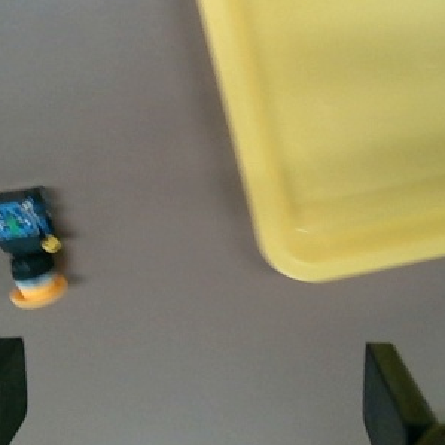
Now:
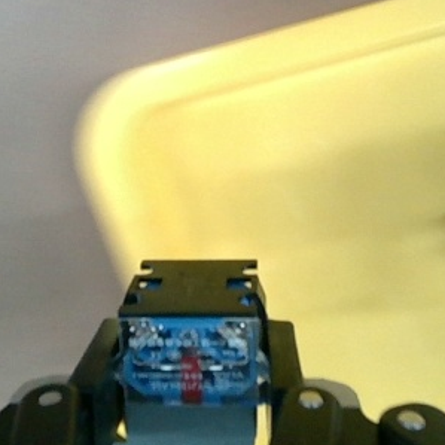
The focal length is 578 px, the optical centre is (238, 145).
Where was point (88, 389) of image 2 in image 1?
on the gripper
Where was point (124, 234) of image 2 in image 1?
[212, 0]
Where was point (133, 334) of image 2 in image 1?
moved
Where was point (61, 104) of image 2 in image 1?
out of view
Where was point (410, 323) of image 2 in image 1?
[400, 99]
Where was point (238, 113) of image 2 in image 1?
out of view
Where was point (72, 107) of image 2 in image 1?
out of view
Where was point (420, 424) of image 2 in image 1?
on the gripper
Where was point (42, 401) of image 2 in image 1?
on the gripper
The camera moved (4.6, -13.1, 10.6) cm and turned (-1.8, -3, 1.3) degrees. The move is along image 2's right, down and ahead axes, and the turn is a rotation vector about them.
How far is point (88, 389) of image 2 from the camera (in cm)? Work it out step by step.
Same point in image 1: it moves with the camera, so can't triangulate
Depth by eye ≈ 12.3 cm
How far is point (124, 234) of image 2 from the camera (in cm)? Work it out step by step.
Same point in image 1: (212, 0)
Lens distortion: small
With the camera's turn undone = (212, 0) rotated by (1.8, 3, -1.3) degrees = (239, -19)
Disparity in y = -19 − 234 = -253 px
Pixels from centre = -19 − 145 = -164 px
Depth = (focal length × move down − pixels from centre × move ahead) ÷ disparity = (578 × (-13.1) − (-164) × 10.6) ÷ (-253) = (-7571.8 − (-1738.4)) ÷ (-253) = -5833.4 ÷ (-253) = 23.1 cm
